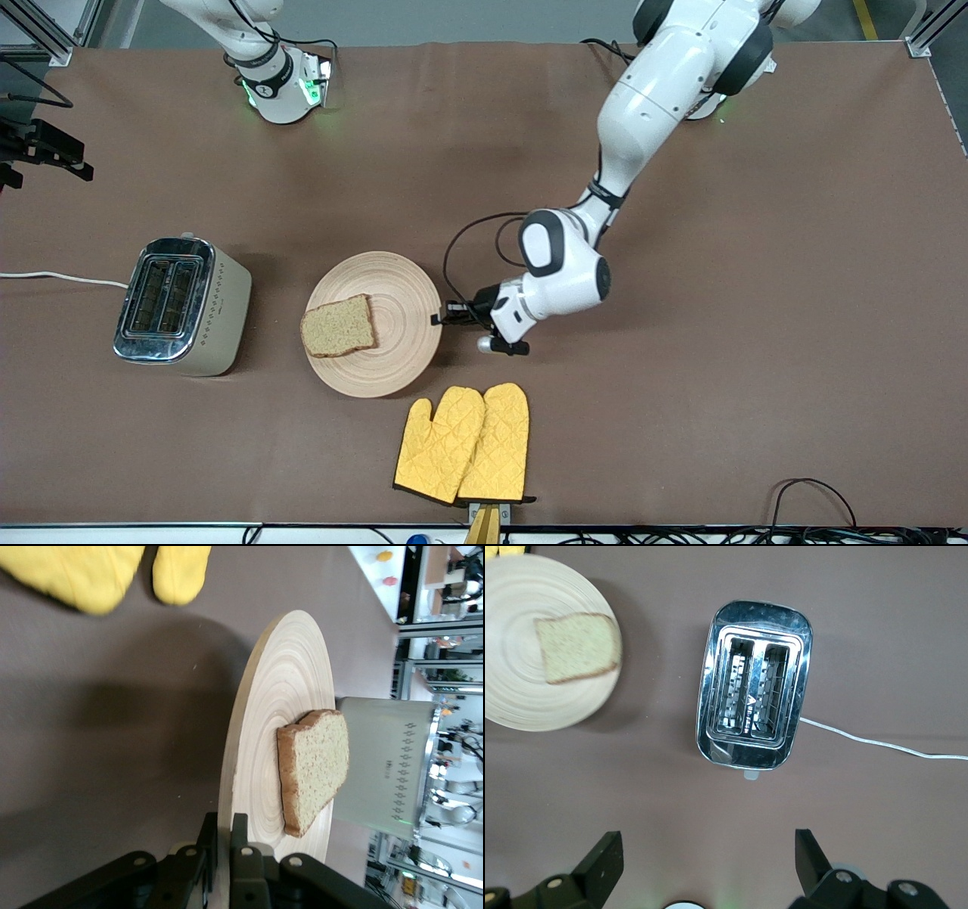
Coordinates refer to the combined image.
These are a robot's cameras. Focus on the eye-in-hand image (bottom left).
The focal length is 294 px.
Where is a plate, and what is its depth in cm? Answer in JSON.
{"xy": [279, 690], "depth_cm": 25.4}
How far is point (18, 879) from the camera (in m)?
0.169
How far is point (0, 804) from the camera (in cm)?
15.8
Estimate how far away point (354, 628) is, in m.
0.648
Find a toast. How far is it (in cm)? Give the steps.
Pixel: (317, 770)
Opposite edges: (310, 711), (316, 816)
Size in pixels = sqrt((316 - 310)^2 + (816 - 711)^2) = 105 px
Actual size ≈ 11.4 cm
Depth = focal length * actual size / size in pixels = 294 * 11.4 / 105 = 31.9 cm
